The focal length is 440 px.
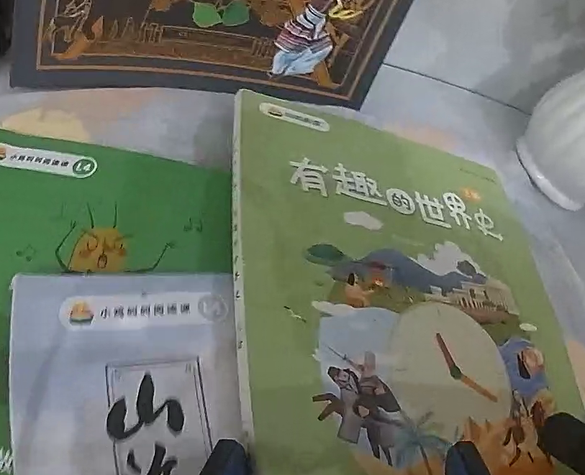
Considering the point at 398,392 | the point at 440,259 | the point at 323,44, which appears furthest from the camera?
the point at 323,44

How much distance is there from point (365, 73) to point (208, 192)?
0.12 meters

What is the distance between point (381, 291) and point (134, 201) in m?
0.10

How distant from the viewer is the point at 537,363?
0.18m

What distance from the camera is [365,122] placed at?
258 mm

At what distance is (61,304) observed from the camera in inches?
5.37

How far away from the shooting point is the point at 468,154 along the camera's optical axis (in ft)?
0.93

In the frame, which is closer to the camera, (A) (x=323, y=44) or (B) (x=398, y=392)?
(B) (x=398, y=392)

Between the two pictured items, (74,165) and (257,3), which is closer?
(74,165)

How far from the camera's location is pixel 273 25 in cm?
20.9

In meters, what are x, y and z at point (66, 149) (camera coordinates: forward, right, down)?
(0.177, -0.100, -0.044)

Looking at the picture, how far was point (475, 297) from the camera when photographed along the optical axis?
0.623 ft

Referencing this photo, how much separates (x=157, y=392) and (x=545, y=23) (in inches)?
14.03

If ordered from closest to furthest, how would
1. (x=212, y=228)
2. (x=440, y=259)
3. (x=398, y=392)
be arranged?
(x=398, y=392)
(x=212, y=228)
(x=440, y=259)

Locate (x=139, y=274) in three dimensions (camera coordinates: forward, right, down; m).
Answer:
(0.151, -0.054, 0.011)

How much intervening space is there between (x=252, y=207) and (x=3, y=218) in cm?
10.1

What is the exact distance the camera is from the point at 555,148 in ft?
0.92

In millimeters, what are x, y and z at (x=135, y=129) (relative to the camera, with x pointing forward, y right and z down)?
(200, -75, -54)

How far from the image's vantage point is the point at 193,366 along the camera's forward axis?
0.448ft

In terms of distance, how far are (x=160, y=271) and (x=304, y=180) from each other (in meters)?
0.07

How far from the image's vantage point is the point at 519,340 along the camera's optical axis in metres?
0.18

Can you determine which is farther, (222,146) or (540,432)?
(222,146)
